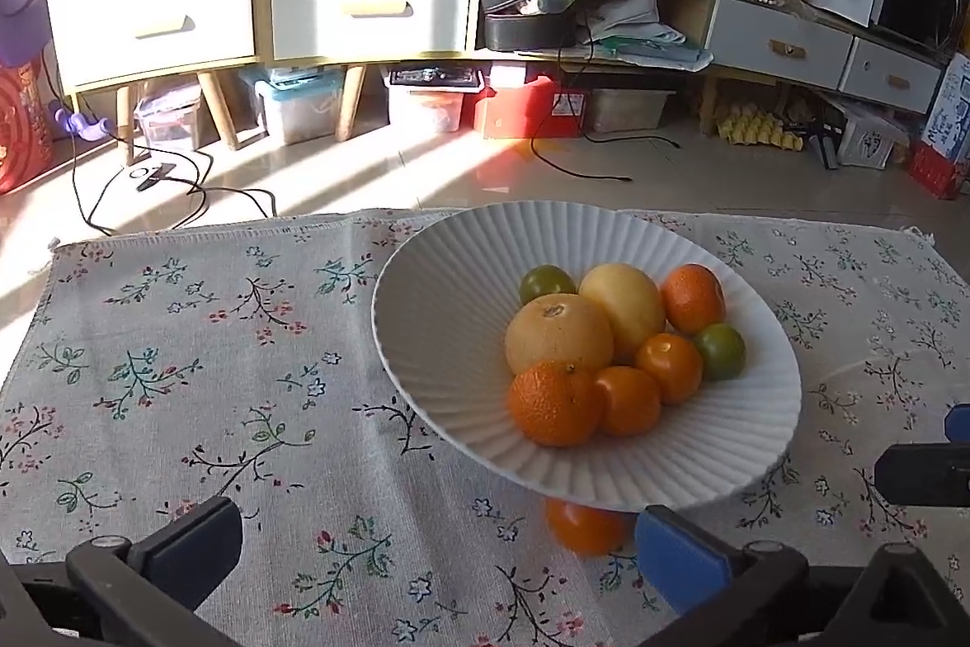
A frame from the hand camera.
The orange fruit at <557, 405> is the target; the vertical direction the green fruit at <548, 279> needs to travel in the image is down.
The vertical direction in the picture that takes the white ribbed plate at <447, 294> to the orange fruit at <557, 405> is down.
